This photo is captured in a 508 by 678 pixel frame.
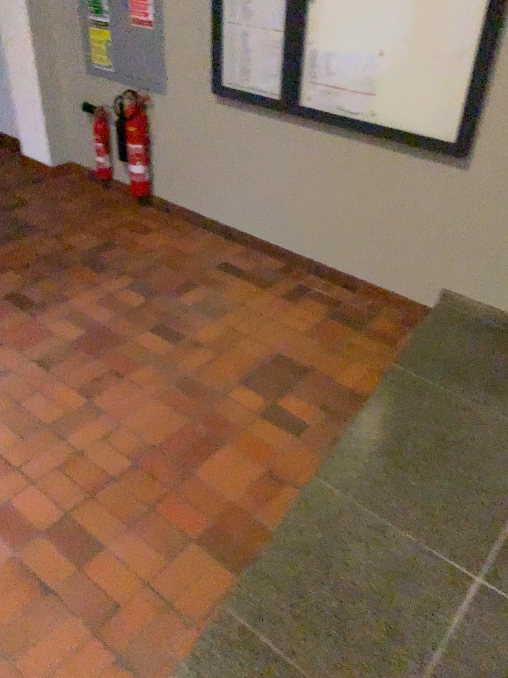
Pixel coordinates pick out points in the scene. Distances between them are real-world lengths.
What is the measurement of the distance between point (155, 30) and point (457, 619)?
3405mm

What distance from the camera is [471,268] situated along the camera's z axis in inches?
109

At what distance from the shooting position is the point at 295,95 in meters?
2.98

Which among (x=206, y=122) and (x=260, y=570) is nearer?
(x=260, y=570)

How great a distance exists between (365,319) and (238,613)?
69.8 inches

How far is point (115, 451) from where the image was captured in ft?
7.29

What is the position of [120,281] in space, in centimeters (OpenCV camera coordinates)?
(-75, -32, 323)

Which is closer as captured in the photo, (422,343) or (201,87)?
(422,343)

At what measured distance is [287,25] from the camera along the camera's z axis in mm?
2846

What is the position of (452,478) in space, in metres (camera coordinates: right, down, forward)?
(0.67, 0.47, 1.97)

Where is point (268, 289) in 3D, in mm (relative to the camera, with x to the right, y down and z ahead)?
(82, -273, 3204)

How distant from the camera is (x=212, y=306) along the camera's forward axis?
3.06 metres

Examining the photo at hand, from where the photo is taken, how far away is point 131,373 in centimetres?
260

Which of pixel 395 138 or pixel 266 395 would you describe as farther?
pixel 395 138

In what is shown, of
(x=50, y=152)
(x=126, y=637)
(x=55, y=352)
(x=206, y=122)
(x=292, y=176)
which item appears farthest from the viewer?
(x=50, y=152)

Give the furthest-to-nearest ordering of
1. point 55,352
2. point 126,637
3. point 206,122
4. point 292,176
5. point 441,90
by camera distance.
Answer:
point 206,122 → point 292,176 → point 55,352 → point 441,90 → point 126,637

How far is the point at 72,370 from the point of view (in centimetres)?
260

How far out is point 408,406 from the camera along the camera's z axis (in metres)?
2.27

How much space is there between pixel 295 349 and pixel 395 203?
899mm

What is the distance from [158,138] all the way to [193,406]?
2130 millimetres

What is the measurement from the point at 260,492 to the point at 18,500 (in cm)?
86

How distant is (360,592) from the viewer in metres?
1.62

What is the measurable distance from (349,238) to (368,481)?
1.61m
